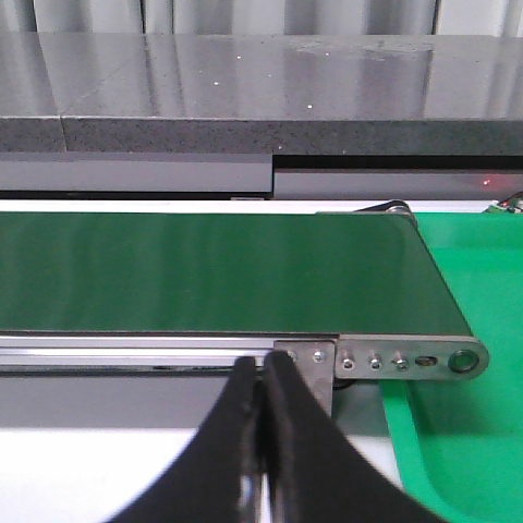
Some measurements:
Which direction, up or down in its own view, must the hand go to point right at the green tray at 507,446?
Down.
By how much, and which way, is the green tray at 507,446 off to the side of the gripper? Roughly is fine.
Right by 5 inches.
How much distance separates the camera from the green tray at 507,446? Roughly is fine.
About 12 inches.
